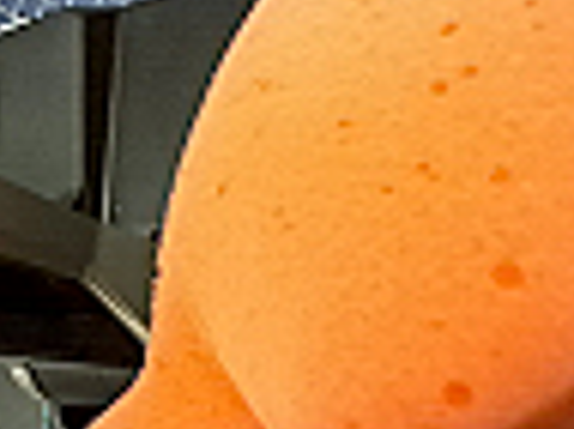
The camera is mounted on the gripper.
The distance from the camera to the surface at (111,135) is 51.6 cm.
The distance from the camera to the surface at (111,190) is 50.5 cm.
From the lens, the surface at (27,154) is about 51.0 cm away.
